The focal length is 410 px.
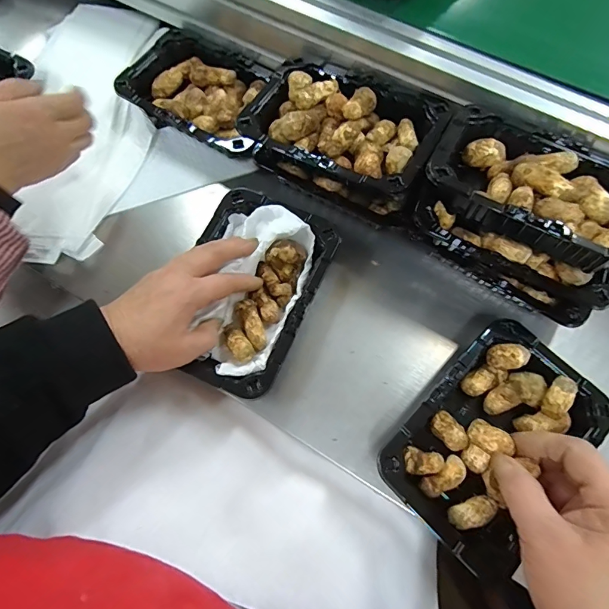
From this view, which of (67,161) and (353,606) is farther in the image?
(67,161)

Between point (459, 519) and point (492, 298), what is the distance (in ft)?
0.71

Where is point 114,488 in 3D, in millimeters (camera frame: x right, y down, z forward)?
(-167, 161, 357)

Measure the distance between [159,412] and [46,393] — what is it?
10.7cm

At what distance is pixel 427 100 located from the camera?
0.40 m

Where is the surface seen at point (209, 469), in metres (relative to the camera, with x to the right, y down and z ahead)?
(-0.089, 0.154, 0.379)

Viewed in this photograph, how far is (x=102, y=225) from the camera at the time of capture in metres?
0.44

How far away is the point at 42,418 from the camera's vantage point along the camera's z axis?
31.6 centimetres

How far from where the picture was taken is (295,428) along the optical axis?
37.1cm

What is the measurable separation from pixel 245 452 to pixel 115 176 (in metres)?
0.34

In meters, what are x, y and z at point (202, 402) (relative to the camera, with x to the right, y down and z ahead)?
(-0.103, 0.098, 0.410)

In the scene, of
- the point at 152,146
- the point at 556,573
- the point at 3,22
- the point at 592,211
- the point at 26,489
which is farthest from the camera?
the point at 3,22

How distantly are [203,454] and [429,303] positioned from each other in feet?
0.89

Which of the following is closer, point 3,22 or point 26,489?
point 26,489

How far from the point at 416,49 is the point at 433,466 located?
15.22 inches

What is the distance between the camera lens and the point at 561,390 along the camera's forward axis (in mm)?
347

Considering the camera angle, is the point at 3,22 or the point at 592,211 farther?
the point at 3,22

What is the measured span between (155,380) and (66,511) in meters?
0.13

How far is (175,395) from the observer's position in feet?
1.33

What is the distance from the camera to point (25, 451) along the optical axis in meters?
0.32

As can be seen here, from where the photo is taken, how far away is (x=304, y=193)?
46.6 centimetres

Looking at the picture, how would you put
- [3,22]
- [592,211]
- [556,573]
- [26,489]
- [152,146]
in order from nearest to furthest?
[556,573], [592,211], [26,489], [152,146], [3,22]

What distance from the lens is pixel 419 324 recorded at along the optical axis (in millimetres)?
417
